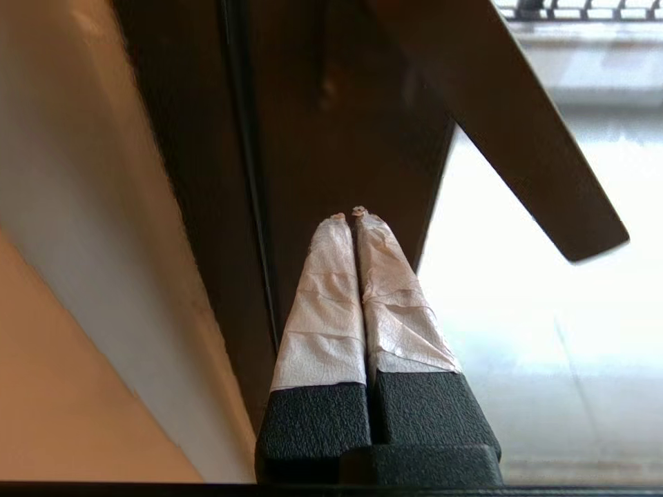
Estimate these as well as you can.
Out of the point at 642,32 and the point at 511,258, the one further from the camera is the point at 642,32.
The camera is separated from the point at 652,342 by 1.28 m.
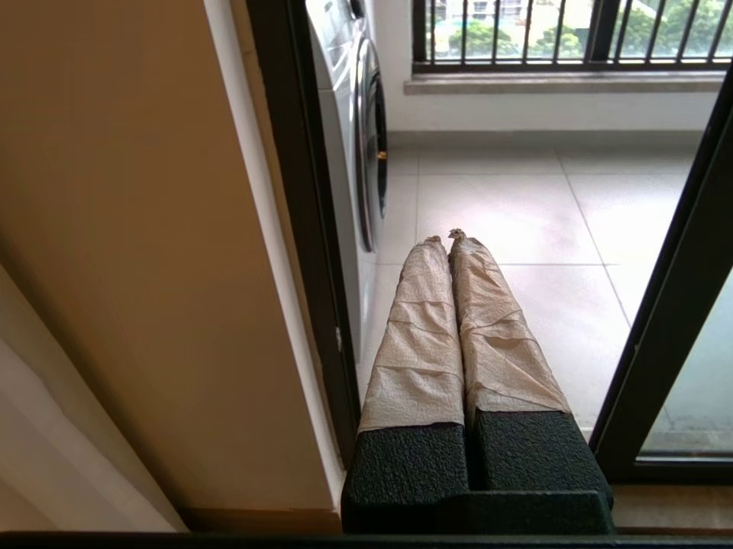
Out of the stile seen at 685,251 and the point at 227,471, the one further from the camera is the point at 227,471.
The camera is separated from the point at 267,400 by 0.75 m.
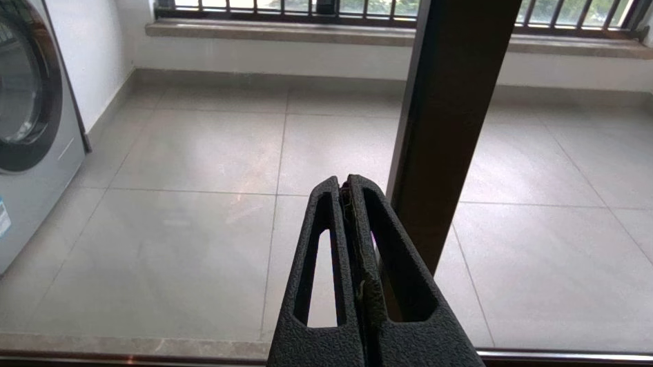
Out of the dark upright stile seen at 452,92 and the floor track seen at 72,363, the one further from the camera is the floor track.
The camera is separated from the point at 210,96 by 2.03 m.
